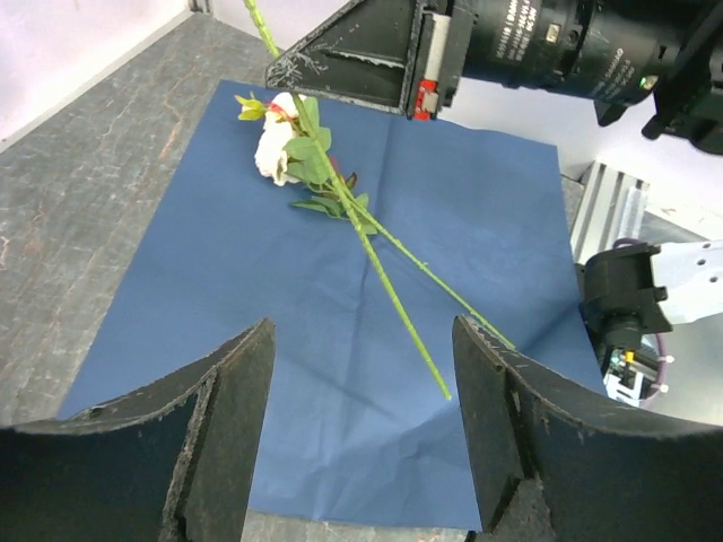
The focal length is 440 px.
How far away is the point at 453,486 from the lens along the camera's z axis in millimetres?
430

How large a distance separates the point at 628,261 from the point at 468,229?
21.3 centimetres

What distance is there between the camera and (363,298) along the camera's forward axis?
0.525 m

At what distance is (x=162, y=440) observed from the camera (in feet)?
0.230

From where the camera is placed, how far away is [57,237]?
20.27 inches

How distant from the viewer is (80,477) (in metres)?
0.051

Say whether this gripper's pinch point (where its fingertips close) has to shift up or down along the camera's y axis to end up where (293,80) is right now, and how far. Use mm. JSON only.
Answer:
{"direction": "up", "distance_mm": 125}

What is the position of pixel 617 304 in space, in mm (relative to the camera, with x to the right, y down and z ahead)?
(232, 30, 408)

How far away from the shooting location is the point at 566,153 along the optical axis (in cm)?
69.7

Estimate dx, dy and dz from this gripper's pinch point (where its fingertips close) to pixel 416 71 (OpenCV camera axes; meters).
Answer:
(0.026, -0.118, 0.068)

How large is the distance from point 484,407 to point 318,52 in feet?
0.675

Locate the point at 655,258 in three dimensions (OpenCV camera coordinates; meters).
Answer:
(0.267, -0.013, 0.407)

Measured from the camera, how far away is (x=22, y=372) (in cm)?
43.9

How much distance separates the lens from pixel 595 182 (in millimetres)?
666

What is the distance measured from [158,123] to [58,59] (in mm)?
159

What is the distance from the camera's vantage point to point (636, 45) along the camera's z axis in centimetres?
21.3

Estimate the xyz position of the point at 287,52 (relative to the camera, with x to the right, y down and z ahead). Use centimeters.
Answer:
(-4.4, -12.0, 24.0)

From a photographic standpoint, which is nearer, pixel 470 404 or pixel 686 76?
pixel 470 404

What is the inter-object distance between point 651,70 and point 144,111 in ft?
2.061

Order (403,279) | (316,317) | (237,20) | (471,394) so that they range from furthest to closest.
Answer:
(237,20)
(403,279)
(316,317)
(471,394)

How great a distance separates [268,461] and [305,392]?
2.96 inches

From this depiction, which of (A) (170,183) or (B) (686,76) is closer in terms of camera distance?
(B) (686,76)

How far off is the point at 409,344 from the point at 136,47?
628 mm

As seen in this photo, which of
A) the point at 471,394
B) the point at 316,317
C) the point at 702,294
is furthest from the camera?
the point at 316,317

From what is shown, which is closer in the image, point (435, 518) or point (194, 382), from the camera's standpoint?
point (194, 382)

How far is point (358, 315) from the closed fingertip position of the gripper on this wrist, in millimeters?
366

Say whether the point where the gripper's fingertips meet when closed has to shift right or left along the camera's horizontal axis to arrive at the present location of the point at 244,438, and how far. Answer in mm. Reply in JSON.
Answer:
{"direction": "left", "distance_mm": 30}
